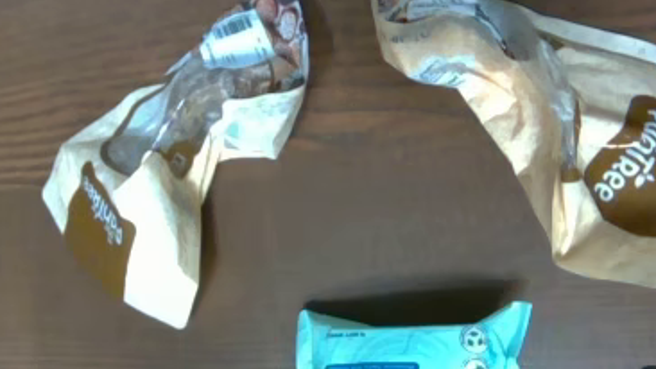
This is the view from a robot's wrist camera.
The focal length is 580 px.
[request] Tell me how far into the scene the spot at <325, 287> sits, measured from the camera.
[reply] 34.9 cm
[request] I need to know: is the spot at <169, 228> over 70 cm from the camera?
[reply] No
[request] How far does the spot at <138, 6> lie from the point of view of this shot?
[reply] 40.3 cm
[request] hey which is further back, the spot at <146, 210> or the spot at <25, 65>
[reply] The spot at <25, 65>
[request] Let me know the depth of the spot at <248, 231>.
[reply] 36.4 cm
[request] Tell me how far into the scene the spot at <590, 111> sits, measured from the camera.
[reply] 29.3 cm
